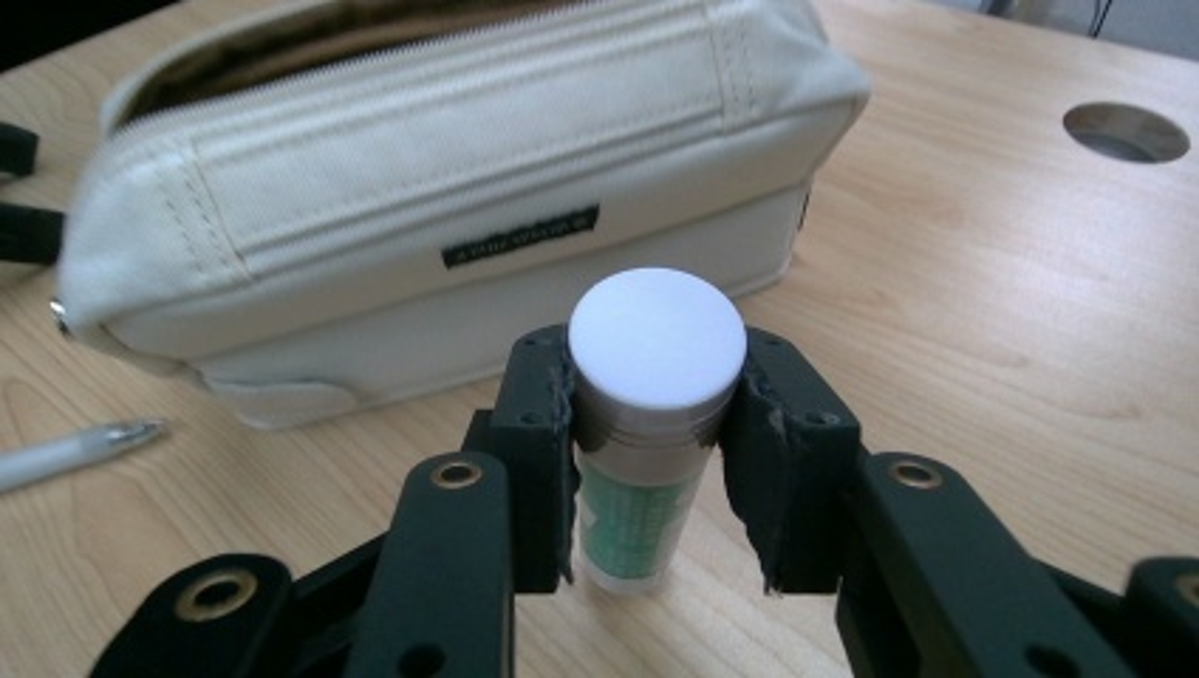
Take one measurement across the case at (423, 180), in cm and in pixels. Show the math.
Actual size ≈ 19.0 cm
Edges: (58, 275), (858, 69)
Size in the image = sqrt((858 - 58)^2 + (275 - 69)^2) = 826 px
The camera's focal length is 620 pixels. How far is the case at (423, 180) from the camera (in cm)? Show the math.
Depth = focal length * actual size / size in the image = 620 * 19.0 / 826 = 14.3 cm
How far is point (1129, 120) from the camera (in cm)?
29.1
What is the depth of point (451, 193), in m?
0.13
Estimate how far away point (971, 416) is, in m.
0.20
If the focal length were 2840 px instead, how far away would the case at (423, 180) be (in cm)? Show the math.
Depth = focal length * actual size / size in the image = 2840 * 19.0 / 826 = 65.3 cm
